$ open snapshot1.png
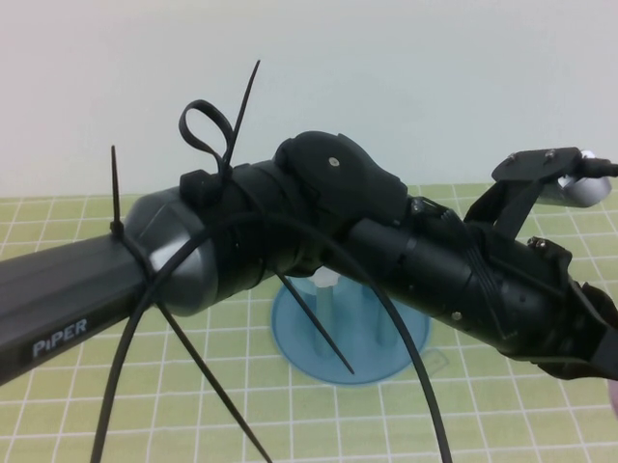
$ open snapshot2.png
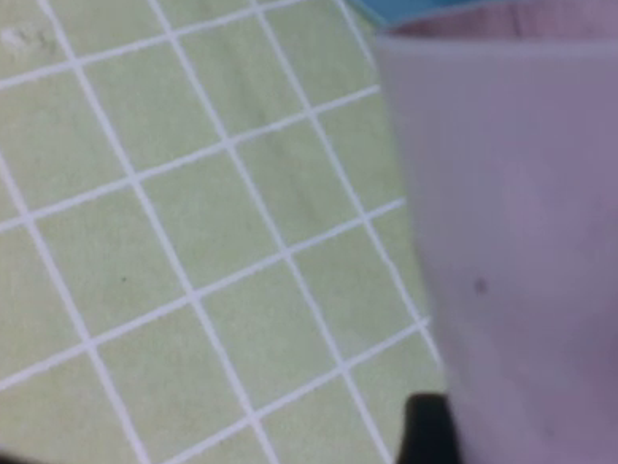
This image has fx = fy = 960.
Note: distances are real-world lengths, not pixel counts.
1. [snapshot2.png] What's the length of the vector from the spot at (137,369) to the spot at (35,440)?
4 cm.
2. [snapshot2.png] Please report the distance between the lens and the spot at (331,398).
36 cm.
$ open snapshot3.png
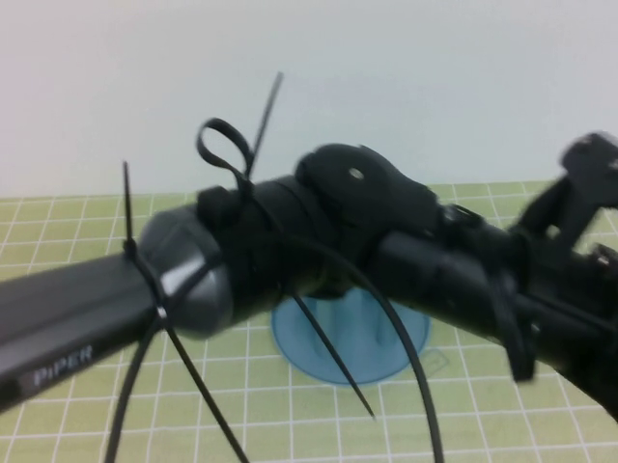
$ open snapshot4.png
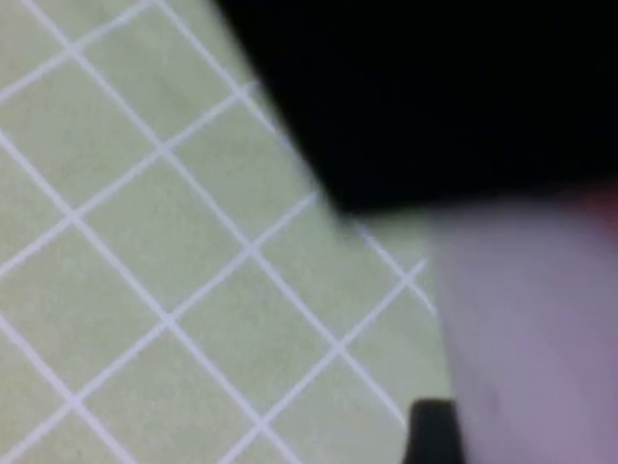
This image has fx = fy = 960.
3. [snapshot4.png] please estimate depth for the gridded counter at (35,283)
32 cm.
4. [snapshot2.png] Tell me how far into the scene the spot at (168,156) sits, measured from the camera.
36 cm.
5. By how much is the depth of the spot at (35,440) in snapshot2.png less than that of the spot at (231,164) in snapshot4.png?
5 cm.
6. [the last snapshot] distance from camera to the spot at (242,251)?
35 cm.
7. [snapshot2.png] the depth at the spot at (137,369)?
34 cm.
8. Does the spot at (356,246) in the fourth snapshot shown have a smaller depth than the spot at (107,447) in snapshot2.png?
Nope.
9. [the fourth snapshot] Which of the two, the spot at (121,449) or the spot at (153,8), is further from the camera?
The spot at (153,8).
